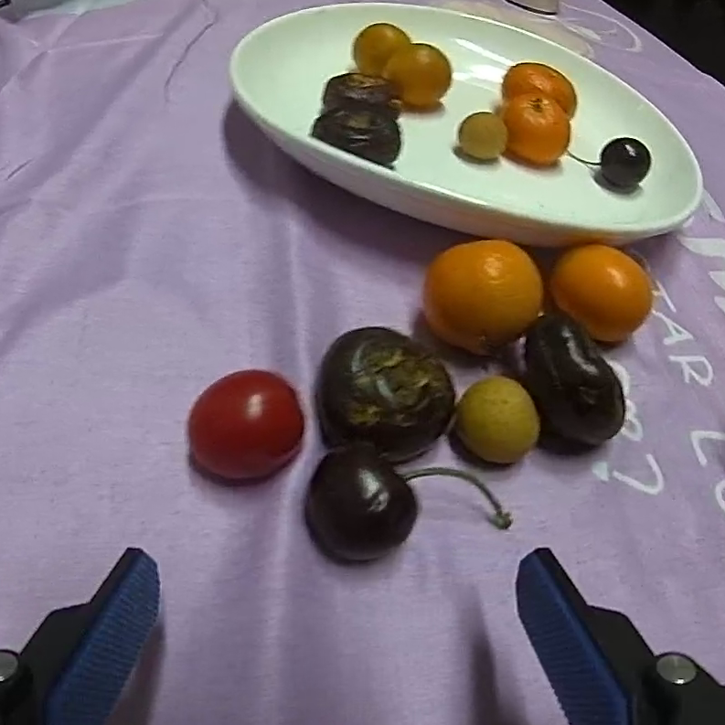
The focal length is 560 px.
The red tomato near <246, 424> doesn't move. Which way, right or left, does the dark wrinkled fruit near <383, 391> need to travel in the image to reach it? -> Left.
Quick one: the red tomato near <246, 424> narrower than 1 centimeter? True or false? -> False.
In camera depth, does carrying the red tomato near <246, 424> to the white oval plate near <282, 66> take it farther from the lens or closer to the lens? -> Farther.
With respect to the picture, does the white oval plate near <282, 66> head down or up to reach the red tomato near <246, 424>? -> Down.
